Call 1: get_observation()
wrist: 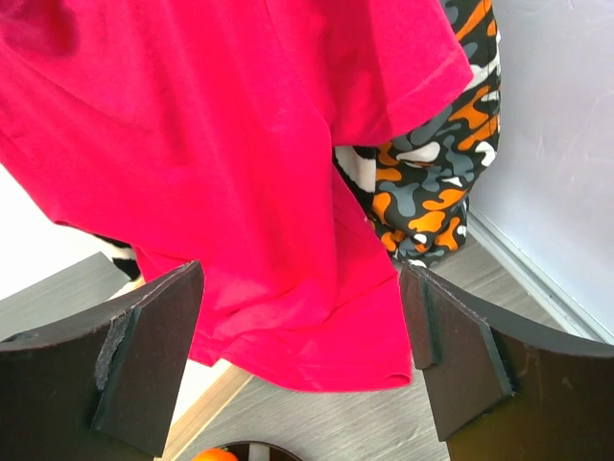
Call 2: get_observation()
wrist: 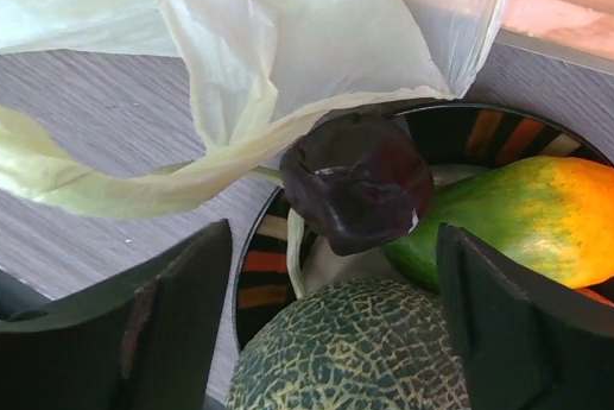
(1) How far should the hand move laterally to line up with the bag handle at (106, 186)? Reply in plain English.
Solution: 1.8 in to the left or so.
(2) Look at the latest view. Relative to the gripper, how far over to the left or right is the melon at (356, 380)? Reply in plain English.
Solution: 0.3 in to the right, approximately.
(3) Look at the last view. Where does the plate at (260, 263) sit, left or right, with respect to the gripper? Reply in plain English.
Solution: The plate at (260, 263)? left.
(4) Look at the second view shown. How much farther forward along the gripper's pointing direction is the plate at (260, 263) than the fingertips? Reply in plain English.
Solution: About 1.3 in along the axis.
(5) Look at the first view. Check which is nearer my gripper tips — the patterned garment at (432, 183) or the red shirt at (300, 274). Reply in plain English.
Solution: Closer one's the red shirt.
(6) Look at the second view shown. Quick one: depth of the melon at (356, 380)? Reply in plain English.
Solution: Depth: 6.1 in.
